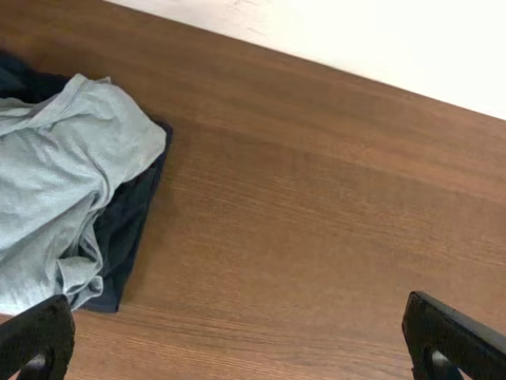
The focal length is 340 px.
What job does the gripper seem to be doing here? It seems to be handling or folding cloth on a wooden surface, though the exact step isn't clear.
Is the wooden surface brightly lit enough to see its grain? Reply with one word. Yes
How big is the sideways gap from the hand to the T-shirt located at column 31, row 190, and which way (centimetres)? 20.0 cm left
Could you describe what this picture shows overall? A light grey cloth lies crumpled on top of a dark navy or black one at the left side of a brown wood-grain surface. The rest of the surface is bare, with a white area beyond its top edge. The dark tips of a gripper show at the two bottom corners.
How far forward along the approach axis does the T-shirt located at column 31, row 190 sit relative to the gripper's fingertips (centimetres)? around 21.9 cm
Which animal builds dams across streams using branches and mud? Beavers build dams across streams using branches and mud.
